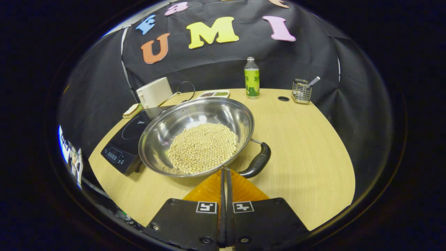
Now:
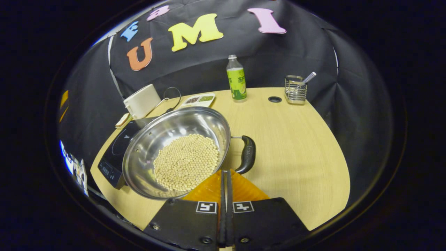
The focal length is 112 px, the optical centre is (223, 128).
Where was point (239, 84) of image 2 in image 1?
[254, 83]
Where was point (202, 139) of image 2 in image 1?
[222, 127]
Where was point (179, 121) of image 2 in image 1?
[201, 108]
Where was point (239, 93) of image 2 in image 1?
[254, 91]
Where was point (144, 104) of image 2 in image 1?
[157, 95]
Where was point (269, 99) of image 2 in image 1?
[278, 98]
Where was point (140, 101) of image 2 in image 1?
[154, 91]
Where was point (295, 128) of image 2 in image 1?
[302, 121]
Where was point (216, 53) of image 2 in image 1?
[231, 54]
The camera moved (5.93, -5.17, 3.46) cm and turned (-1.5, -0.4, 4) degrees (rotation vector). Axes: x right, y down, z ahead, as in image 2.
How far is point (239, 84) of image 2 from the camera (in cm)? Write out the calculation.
Match in image 1: (254, 83)
Lens distortion: too large to triangulate
Depth ≈ 38.2 cm
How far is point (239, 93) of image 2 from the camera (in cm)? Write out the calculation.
Match in image 1: (254, 91)
Lens distortion: too large to triangulate
Depth ≈ 40.7 cm
